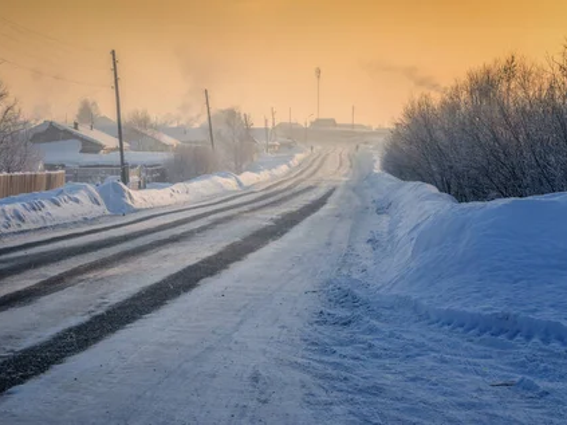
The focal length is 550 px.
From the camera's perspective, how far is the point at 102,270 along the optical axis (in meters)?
8.10

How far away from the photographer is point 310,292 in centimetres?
708

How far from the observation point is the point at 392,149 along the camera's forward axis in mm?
38255

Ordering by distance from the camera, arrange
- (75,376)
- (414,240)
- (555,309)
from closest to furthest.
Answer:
(75,376)
(555,309)
(414,240)

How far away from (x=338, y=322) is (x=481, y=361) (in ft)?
5.30

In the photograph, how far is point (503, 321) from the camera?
16.5 feet

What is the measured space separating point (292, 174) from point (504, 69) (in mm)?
32115

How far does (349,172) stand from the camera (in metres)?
56.1

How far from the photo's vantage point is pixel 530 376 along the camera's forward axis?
163 inches

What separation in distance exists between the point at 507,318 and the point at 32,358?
4.03 meters

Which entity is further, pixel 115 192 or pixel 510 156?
pixel 115 192

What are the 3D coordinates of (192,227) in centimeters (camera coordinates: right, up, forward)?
(-231, -37, 1389)

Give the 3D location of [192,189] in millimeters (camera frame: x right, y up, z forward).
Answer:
(-4435, 1107, 26633)

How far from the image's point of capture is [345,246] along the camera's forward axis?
11136 millimetres

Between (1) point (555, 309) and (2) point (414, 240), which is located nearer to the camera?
(1) point (555, 309)

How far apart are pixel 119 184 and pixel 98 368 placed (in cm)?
1648

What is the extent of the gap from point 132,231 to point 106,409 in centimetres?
983

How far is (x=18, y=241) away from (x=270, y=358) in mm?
8211

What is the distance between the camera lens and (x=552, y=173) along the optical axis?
38.4 feet

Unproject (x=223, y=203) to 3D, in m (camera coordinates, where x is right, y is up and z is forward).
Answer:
(-2.47, 0.38, 22.47)

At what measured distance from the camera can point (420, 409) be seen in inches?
141

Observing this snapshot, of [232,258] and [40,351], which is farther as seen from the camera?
[232,258]

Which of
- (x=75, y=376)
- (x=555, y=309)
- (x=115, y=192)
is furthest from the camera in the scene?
(x=115, y=192)
